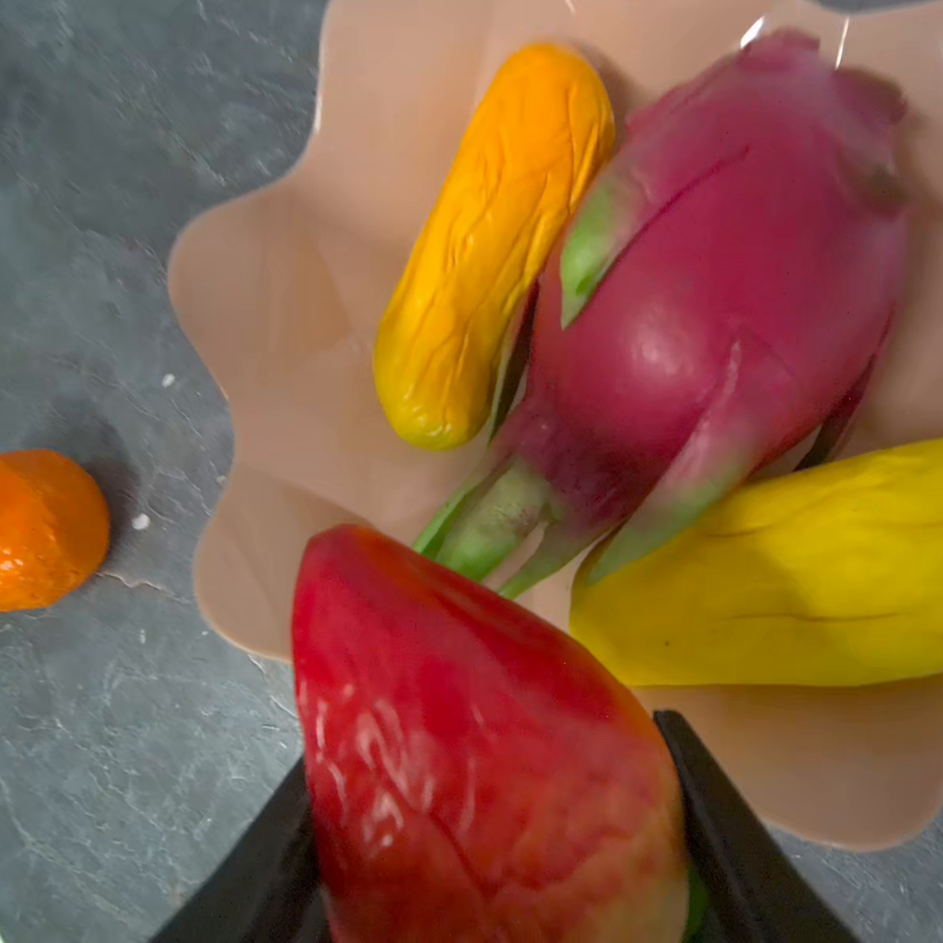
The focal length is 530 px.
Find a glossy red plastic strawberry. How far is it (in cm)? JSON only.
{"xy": [496, 797], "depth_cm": 6.5}
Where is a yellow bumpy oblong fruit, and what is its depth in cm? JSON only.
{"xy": [537, 142], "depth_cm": 15.5}
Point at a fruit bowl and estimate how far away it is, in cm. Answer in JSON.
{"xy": [286, 263], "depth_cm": 18.1}
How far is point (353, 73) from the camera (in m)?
0.177
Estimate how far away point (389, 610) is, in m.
0.075
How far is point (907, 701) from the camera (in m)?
0.126
